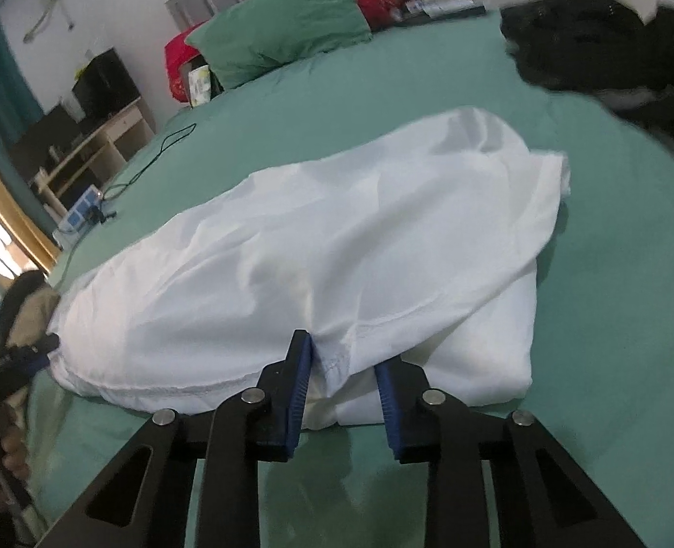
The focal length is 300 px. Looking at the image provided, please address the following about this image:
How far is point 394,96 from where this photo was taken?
0.324 m

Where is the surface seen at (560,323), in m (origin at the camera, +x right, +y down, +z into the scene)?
(0.101, 0.023, 0.107)

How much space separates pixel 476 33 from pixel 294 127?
555 millimetres

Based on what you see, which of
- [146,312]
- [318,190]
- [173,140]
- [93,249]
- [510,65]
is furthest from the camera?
[173,140]

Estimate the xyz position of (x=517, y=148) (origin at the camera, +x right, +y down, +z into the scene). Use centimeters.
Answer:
(10.9, -7.6, 14.6)

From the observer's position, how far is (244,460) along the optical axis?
0.055m

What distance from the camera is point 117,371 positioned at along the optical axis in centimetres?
13.9

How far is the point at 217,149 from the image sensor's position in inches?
17.50

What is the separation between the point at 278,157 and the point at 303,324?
0.822ft

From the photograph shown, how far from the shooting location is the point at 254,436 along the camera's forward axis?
65mm

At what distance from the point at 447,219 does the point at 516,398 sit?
86 millimetres

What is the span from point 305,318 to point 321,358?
18 millimetres

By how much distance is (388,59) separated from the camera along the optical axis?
0.477 meters

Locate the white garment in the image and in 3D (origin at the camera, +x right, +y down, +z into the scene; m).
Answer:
(320,244), at (-0.007, -0.013, 0.134)

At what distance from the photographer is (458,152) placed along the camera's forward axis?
16.4 centimetres

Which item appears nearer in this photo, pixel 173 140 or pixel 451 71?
pixel 451 71

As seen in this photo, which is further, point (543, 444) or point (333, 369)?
point (333, 369)

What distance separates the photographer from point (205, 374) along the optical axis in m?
0.127
